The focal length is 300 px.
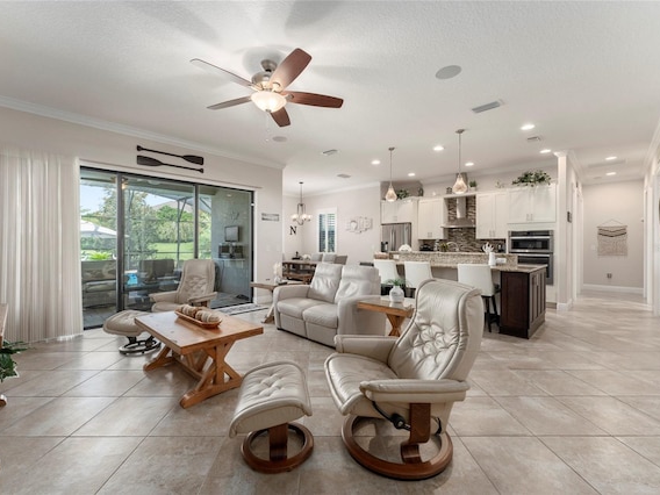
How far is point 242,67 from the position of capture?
2983mm

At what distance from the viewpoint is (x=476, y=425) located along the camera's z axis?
2.14 metres

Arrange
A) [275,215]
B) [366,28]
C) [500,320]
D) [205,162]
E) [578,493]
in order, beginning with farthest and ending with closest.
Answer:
[275,215], [205,162], [500,320], [366,28], [578,493]

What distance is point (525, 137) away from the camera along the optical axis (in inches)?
198

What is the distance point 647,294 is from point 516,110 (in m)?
5.49

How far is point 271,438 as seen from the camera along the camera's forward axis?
1.73 meters

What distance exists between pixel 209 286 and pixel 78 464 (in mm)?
2802

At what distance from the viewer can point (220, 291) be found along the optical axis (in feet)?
20.2

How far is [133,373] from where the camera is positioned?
9.45 feet

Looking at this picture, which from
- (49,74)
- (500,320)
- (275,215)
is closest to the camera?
(49,74)

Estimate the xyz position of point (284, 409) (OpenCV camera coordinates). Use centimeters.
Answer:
(-25, 86, 161)

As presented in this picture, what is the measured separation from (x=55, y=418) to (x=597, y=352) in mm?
5231

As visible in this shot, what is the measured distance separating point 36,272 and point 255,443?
3685 mm

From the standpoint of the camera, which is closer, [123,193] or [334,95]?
[334,95]

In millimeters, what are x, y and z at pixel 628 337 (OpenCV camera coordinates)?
(3940, 1192, 4138)

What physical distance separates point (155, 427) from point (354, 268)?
106 inches

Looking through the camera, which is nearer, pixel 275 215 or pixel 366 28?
pixel 366 28

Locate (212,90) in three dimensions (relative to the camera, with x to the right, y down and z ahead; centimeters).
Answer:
(-133, -177, 339)

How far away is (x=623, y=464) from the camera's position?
5.85ft

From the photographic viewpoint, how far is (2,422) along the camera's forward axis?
207 centimetres

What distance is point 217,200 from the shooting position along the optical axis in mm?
5962

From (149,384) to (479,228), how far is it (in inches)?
271
